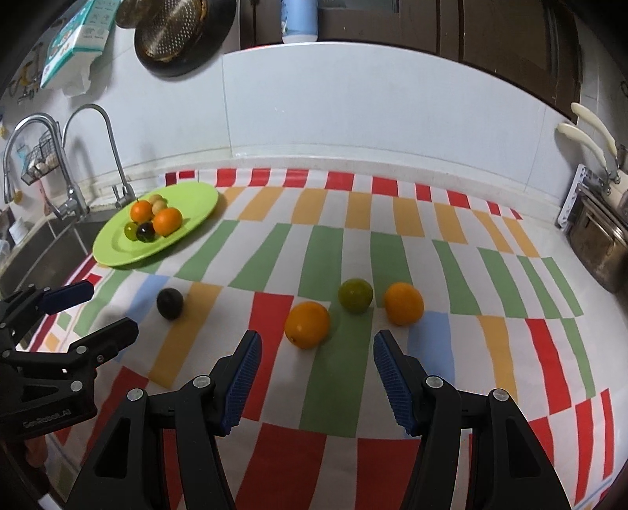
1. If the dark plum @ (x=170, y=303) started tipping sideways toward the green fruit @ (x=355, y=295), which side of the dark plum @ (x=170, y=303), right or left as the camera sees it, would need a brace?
right
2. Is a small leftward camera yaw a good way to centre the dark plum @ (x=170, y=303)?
yes
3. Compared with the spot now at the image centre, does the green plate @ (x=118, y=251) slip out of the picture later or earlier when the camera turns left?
later
